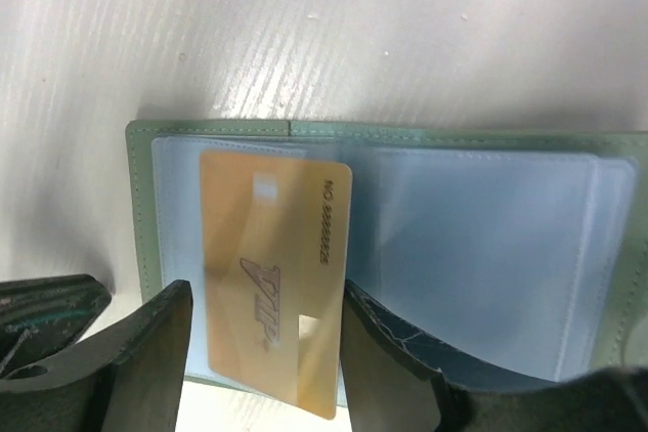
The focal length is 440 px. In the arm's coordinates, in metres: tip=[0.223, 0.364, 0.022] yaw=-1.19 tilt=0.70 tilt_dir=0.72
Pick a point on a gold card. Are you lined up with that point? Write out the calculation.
Gold card: pixel (269, 247)
Where the gripper would land if lowered vertically: (261, 287)
Gap right in the picture: about 0.005 m
Gap up in the picture: about 0.016 m
Picture right, in the arm's axes = (cos(yaw), sin(yaw)) = (cos(-1.19), sin(-1.19)) = (0.372, -0.928)
Picture up, in the arm's axes = (-sin(yaw), cos(yaw)) = (0.928, 0.372)
Move = gap right * picture right + gap up * picture up = 0.005 * (0.372, -0.928) + 0.016 * (0.928, 0.372) = (0.017, 0.001) m
Target = tip + move = (0.223, 0.364) + (0.017, 0.001) = (0.240, 0.365) m
Length of the move = sqrt(0.017^2 + 0.001^2) = 0.017 m
Lined up (within 0.02 m)? 0.017 < 0.02, so yes
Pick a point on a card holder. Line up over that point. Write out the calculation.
Card holder: pixel (406, 134)
Where the gripper would land if lowered vertically: (261, 287)
Gap right in the picture: about 0.045 m
Gap up in the picture: about 0.050 m
Picture right, in the arm's axes = (cos(yaw), sin(yaw)) = (cos(-1.19), sin(-1.19)) = (0.372, -0.928)
Picture up, in the arm's axes = (-sin(yaw), cos(yaw)) = (0.928, 0.372)
Move = gap right * picture right + gap up * picture up = 0.045 * (0.372, -0.928) + 0.050 * (0.928, 0.372) = (0.063, -0.023) m
Target = tip + move = (0.223, 0.364) + (0.063, -0.023) = (0.286, 0.341) m
Length of the move = sqrt(0.063^2 + (-0.023)^2) = 0.067 m
Already lined up (within 0.02 m)? 0.067 >= 0.02, so no
